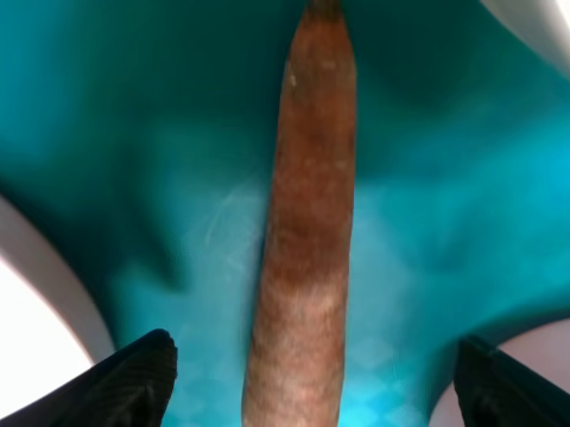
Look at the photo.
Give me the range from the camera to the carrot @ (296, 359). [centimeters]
9.1 centimetres
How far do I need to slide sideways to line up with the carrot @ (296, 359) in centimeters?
0.4 centimetres left
